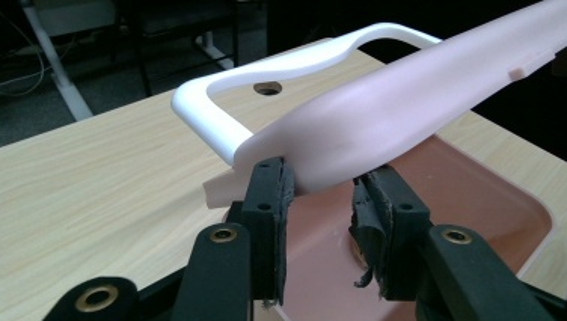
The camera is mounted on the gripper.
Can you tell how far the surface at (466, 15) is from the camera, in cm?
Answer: It's about 97.3 centimeters away.
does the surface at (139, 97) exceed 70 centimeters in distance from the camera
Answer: yes
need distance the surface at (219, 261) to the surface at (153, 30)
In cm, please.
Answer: Roughly 130.7 centimeters in a straight line.
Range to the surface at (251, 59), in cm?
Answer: Approximately 191.7 centimeters.
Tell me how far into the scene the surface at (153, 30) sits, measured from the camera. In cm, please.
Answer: Its depth is about 119.0 centimeters.
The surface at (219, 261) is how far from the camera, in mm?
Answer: Close to 62 millimeters.
